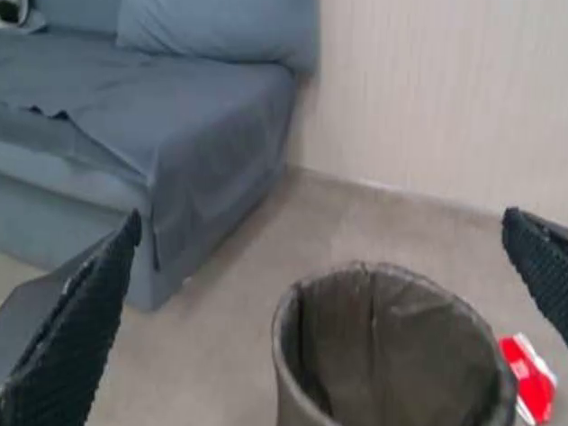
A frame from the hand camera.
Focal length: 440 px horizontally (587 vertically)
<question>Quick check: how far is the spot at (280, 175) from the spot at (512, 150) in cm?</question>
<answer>75.3 cm</answer>
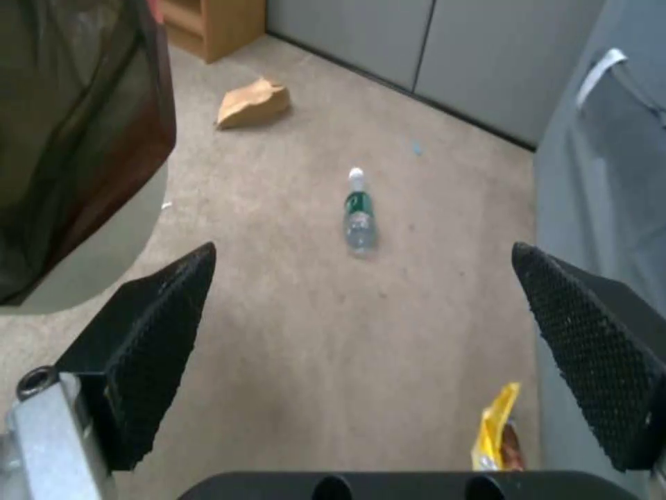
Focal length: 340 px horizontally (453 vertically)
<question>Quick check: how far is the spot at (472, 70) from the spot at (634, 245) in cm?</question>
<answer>74.5 cm</answer>
